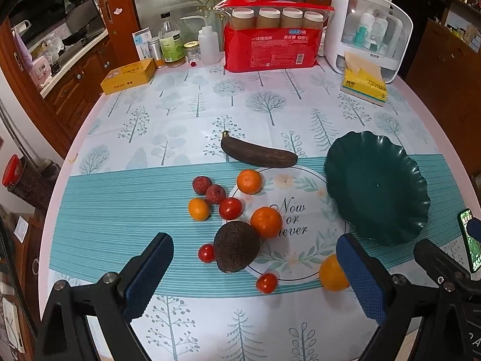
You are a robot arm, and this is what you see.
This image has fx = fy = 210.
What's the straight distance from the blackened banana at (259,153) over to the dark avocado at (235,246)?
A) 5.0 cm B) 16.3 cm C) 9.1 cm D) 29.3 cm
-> B) 16.3 cm
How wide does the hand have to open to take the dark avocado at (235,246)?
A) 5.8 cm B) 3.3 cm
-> A) 5.8 cm
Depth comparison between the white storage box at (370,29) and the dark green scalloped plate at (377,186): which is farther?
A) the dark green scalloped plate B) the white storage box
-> B) the white storage box
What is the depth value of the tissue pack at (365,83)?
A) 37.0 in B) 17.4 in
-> B) 17.4 in
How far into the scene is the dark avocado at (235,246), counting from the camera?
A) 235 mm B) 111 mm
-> A) 235 mm
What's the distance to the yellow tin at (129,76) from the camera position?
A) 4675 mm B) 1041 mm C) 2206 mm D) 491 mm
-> D) 491 mm
